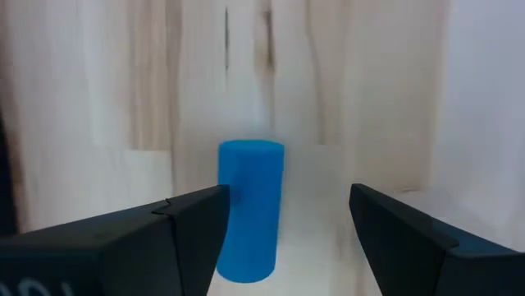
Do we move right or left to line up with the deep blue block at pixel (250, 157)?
left
